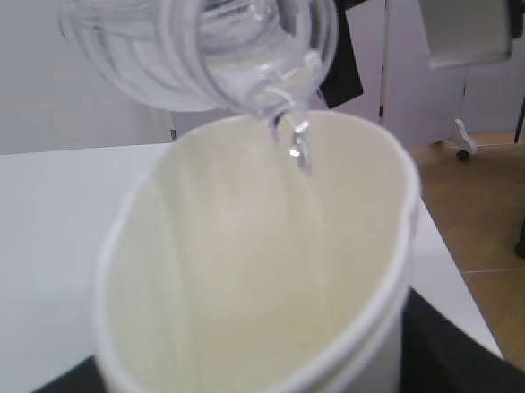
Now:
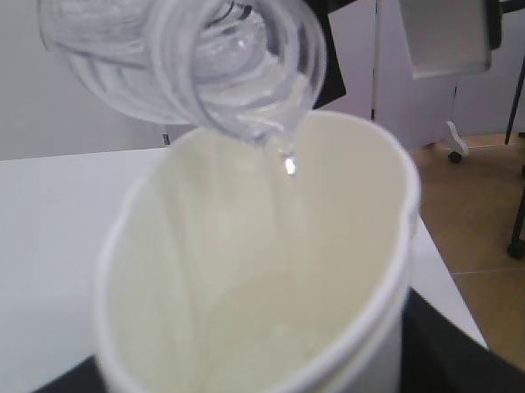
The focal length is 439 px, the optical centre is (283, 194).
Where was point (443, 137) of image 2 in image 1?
[451, 135]
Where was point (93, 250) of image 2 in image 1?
[102, 244]
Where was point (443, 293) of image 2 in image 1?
[453, 291]
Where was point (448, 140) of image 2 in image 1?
[456, 138]
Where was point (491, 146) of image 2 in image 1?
[500, 144]
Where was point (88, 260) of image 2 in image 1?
[97, 254]
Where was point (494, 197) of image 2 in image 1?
[503, 196]
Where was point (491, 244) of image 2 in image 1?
[499, 244]
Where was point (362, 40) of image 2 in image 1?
[371, 37]
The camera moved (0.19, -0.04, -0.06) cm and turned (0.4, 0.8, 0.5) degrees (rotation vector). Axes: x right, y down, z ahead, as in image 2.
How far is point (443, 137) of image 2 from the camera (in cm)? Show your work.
In image 1: (451, 135)
Lens distortion: small
Corrected for the turn = (451, 135) rotated by (-0.4, -0.8, -0.5) degrees = (443, 137)
Shift in x = 443 − 443 = 0 px, too small to triangulate
Estimated depth ≈ 185.7 cm
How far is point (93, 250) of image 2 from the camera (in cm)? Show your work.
In image 1: (102, 244)
Lens distortion: small
Corrected for the turn = (102, 244) rotated by (-0.4, -0.8, -0.5) degrees = (95, 249)
Shift in x = 95 − 93 = 2 px, too small to triangulate
Estimated depth ≈ 36.8 cm
